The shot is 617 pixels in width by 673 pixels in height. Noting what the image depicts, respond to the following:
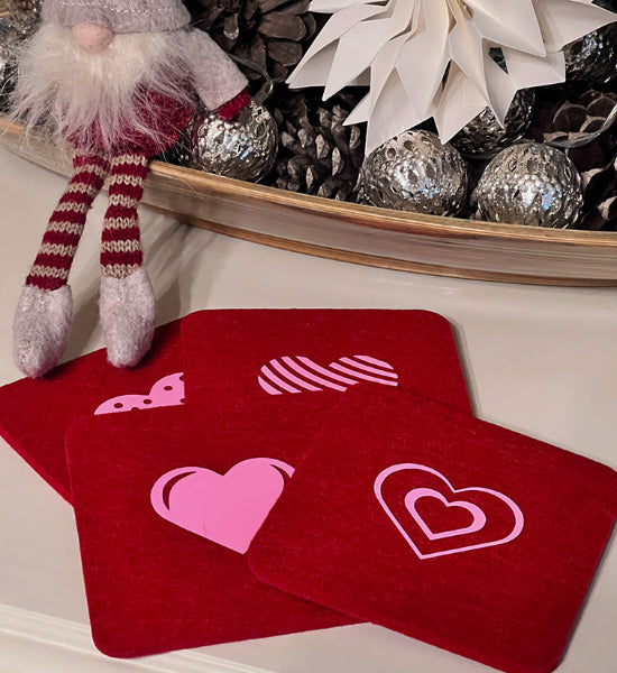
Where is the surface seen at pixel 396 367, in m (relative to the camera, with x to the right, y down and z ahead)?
(0.05, 0.02, 0.52)

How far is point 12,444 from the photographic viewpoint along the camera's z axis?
1.56 ft

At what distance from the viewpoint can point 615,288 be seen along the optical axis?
0.59 meters

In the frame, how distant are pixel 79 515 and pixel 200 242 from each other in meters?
0.25

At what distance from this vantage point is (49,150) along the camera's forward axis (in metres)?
0.58

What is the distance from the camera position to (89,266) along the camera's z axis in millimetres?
602

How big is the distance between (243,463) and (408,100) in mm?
251

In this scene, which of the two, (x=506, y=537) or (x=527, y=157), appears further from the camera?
(x=527, y=157)

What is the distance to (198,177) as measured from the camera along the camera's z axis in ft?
1.76

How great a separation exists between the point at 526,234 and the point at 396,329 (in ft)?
0.32

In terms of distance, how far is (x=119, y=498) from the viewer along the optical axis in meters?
0.44

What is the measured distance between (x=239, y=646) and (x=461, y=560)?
112mm

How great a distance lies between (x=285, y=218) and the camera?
554 millimetres

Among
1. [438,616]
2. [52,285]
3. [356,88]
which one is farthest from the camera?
[356,88]

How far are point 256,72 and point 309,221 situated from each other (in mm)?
125

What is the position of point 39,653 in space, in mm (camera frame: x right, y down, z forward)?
(-125, 147, 402)

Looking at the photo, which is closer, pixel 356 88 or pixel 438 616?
pixel 438 616

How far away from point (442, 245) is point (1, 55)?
0.33 metres

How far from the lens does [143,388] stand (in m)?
0.51

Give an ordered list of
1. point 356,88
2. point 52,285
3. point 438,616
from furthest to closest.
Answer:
1. point 356,88
2. point 52,285
3. point 438,616

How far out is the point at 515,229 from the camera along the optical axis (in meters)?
0.51

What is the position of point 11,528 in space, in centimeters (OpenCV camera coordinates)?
(-15, 10, 45)

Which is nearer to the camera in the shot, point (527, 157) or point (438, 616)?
point (438, 616)
